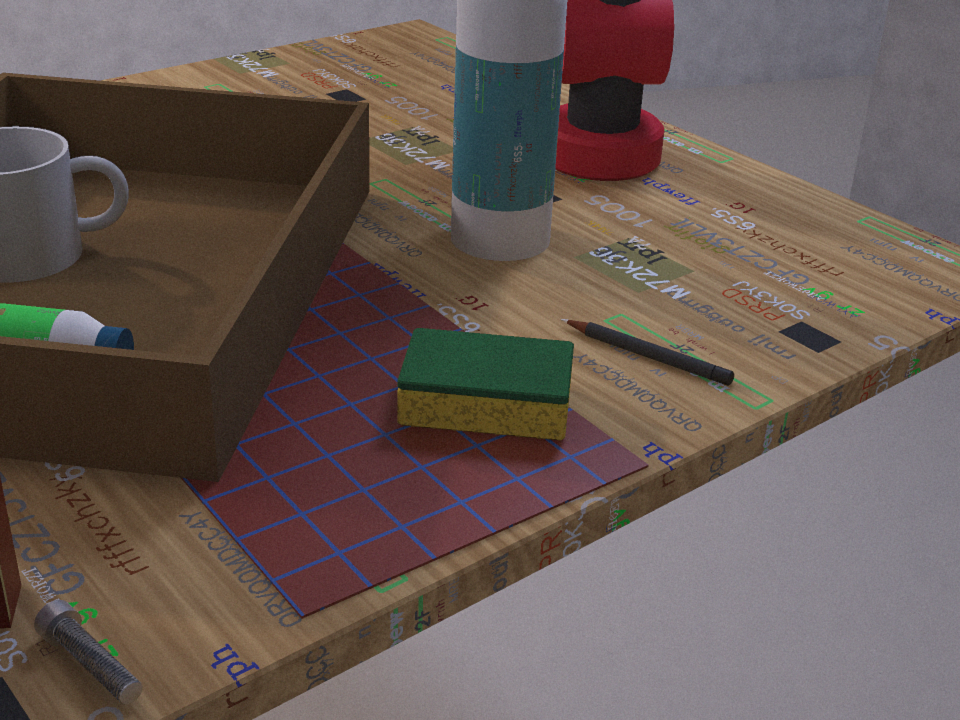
Judging from the image, how far is the bolt at column 86, row 649 from the mug at column 45, row 203? Roughly is fine.
around 40 centimetres
Estimate depth: the bolt at column 86, row 649. Roughly is fine.
around 57 centimetres
Measure the straight-line distance from the pen at column 654, row 351 to pixel column 78, row 464. Roughly is fine.
around 36 centimetres
What's the camera's distance to the sponge at column 486, row 383? Roughly is fine.
around 74 centimetres
